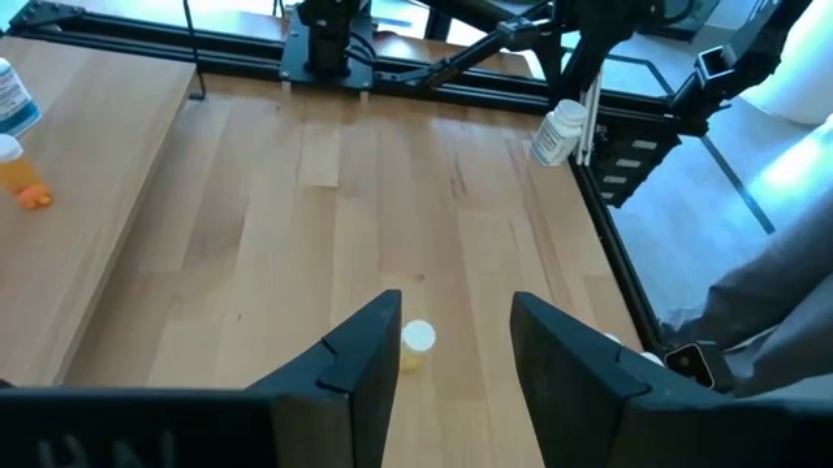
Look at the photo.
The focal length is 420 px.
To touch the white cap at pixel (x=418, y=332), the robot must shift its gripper 1.2cm to the left, 13.5cm down and 20.1cm forward.
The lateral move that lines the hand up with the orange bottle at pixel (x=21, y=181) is 32.7cm to the left.
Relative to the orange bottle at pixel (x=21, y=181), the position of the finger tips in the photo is lower.
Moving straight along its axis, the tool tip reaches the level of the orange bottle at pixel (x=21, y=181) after 22.8cm.
